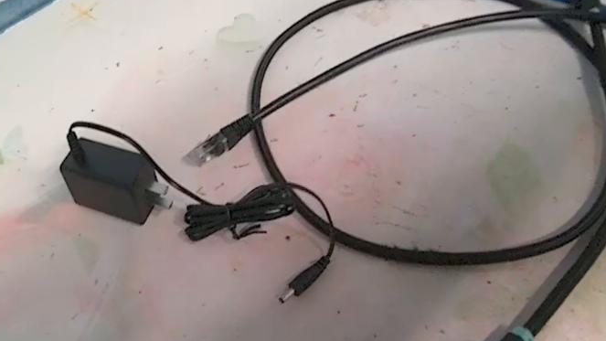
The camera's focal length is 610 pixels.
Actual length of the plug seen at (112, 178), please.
Best guess, 6.2 cm.

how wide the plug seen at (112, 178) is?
I'd estimate 4.1 cm.

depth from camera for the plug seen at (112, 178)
Somewhere near 35.2 cm.

